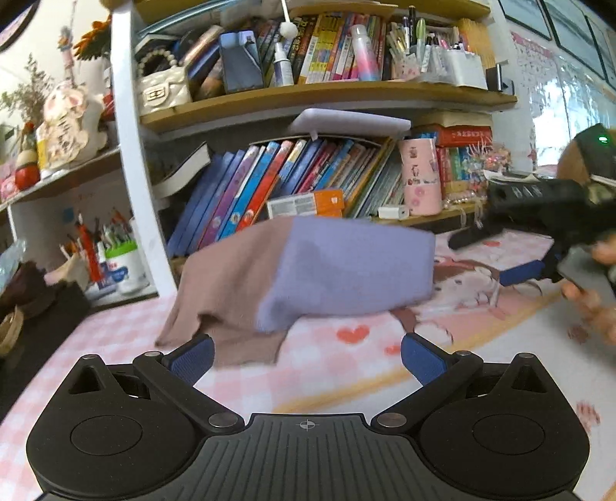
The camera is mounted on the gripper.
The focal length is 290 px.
The spot at pixel x=251, y=214 sits 22 inches from the camera.
From where the picture was taken, the spot at pixel x=278, y=69 is about 18 inches away.
From the camera, the spot at pixel x=126, y=319 is more distant than the spot at pixel x=426, y=392 by 13 inches.
Out of the spot at pixel x=322, y=328 and the spot at pixel x=257, y=155, the one further from the camera is the spot at pixel x=257, y=155.
